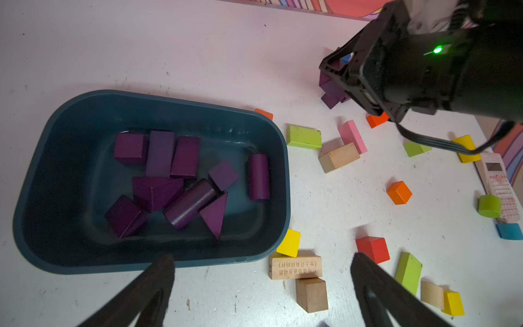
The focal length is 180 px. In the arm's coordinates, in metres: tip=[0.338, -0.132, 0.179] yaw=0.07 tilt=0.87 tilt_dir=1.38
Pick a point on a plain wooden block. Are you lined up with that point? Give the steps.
Plain wooden block: at (311, 287)
Spot straight below the gripper: (228, 246)
Error right in the image ≈ 0.106 m
Error up in the image ≈ -0.046 m
Image right, in the arm's axes = (cos(yaw), sin(yaw)) = (cos(0.07), sin(0.07)) = (0.998, 0.070)
Image up, in the arm's axes = (-sin(yaw), cos(yaw)) = (-0.070, 0.998)
Move = error right · image right + error up · image up = 0.106 · (0.998, 0.070) + (-0.046) · (-0.070, 0.998) = (0.109, -0.038) m
Target = tip + move = (0.338, -0.132) + (0.109, -0.038) = (0.447, -0.170) m
Distance to move = √(0.109² + (-0.038)²) = 0.115 m
Lined up (within 0.02 m)? 0.115 ≥ 0.02, so no
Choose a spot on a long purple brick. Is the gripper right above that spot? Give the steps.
Long purple brick: at (184, 167)
Spot straight below the gripper: (228, 246)
Error right in the image ≈ -0.062 m
Error up in the image ≈ 0.088 m
Image right, in the arm's axes = (cos(yaw), sin(yaw)) = (cos(0.07), sin(0.07)) = (0.998, 0.070)
Image up, in the arm's axes = (-sin(yaw), cos(yaw)) = (-0.070, 0.998)
Move = error right · image right + error up · image up = -0.062 · (0.998, 0.070) + 0.088 · (-0.070, 0.998) = (-0.068, 0.083) m
Target = tip + move = (0.338, -0.132) + (-0.068, 0.083) = (0.270, -0.049) m
Distance to move = √((-0.068)² + 0.083²) = 0.107 m
Lined up (within 0.02 m)? 0.107 ≥ 0.02, so no
